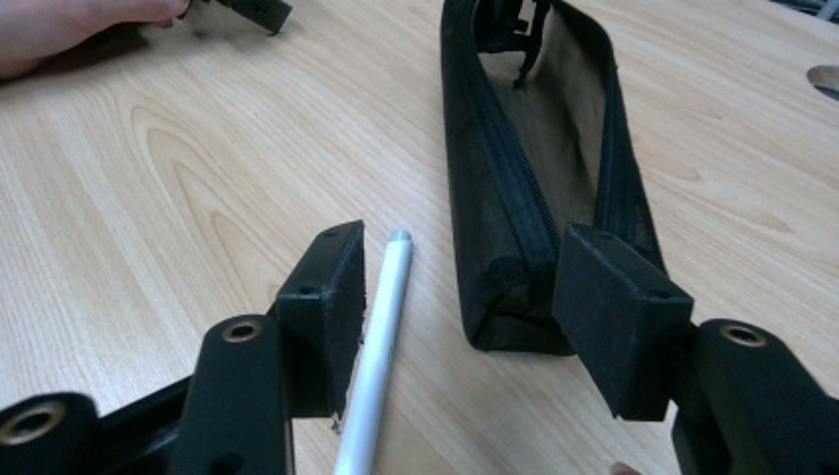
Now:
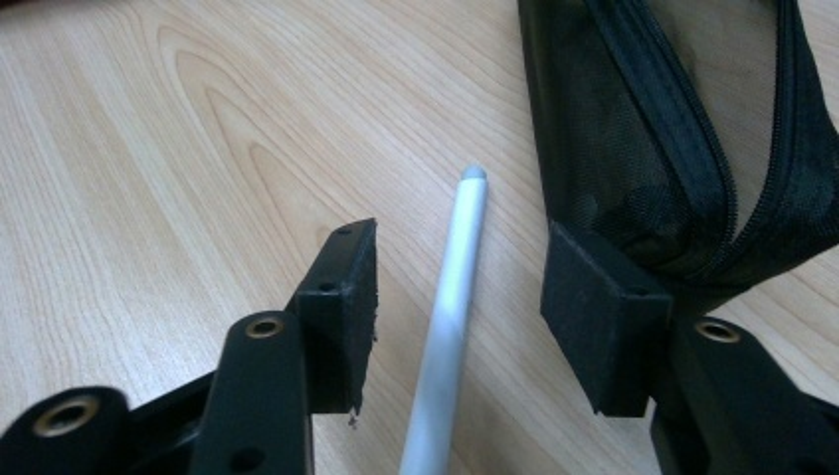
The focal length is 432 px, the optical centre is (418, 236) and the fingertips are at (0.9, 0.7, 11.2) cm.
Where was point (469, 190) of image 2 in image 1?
[396, 250]
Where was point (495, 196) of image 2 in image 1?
[420, 253]
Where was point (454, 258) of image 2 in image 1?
[381, 307]
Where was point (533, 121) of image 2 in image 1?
[450, 189]
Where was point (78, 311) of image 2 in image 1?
[57, 368]
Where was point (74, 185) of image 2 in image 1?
[54, 254]
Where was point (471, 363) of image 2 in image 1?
[394, 395]
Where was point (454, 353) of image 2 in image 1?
[380, 385]
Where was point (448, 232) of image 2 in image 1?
[377, 283]
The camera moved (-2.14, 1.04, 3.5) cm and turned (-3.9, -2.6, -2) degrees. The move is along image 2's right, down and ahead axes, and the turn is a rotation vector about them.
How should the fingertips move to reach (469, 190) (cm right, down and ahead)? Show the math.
In image 1: (396, 250)
Lens distortion: small
Corrected for the turn = (396, 250) rotated by (3.9, 2.6, 2) degrees = (416, 220)
Shift in x = 416 − 469 = -53 px
Pixels from centre = 416 − 418 = -2 px
Depth = (focal length × move right − pixels from centre × move ahead) ÷ shift = (432 × (-2.14) − (-2) × 3.5) ÷ (-53) = (-924.48 − (-7)) ÷ (-53) = -917.48 ÷ (-53) = 17.3 cm
Right of the camera = (x − centre x) × depth ÷ focal length = (469 − 418) × 17.3 ÷ 432 = 2.0 cm
Down from the camera = (y − centre y) × depth ÷ focal length = (190 − 236) × 17.3 ÷ 432 = -1.8 cm
Offset = (right, down, depth) − fingertips = (2.0, -1.8, 17.3) − (0.9, 0.7, 11.2) = (1.1, -2.5, 6.1) cm
Would closing now pinch that exact spot? no
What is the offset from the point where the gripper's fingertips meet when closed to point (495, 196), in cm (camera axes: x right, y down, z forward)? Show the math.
In image 1: (420, 253)
Lens distortion: small
Corrected for the turn = (420, 253) rotated by (3.9, 2.6, 2) degrees = (440, 224)
Shift in x = 440 − 495 = -55 px
Pixels from centre = 440 − 418 = 22 px
Depth = (focal length × move right − pixels from centre × move ahead) ÷ shift = (432 × (-2.14) − 22 × 3.5) ÷ (-55) = (-924.48 − 77) ÷ (-55) = -1001.48 ÷ (-55) = 18.2 cm
Right of the camera = (x − centre x) × depth ÷ focal length = (495 − 418) × 18.2 ÷ 432 = 3.2 cm
Down from the camera = (y − centre y) × depth ÷ focal length = (196 − 236) × 18.2 ÷ 432 = -1.7 cm
Offset = (right, down, depth) − fingertips = (3.2, -1.7, 18.2) − (0.9, 0.7, 11.2) = (2.3, -2.4, 7.0) cm
Would closing now pinch that exact spot? no
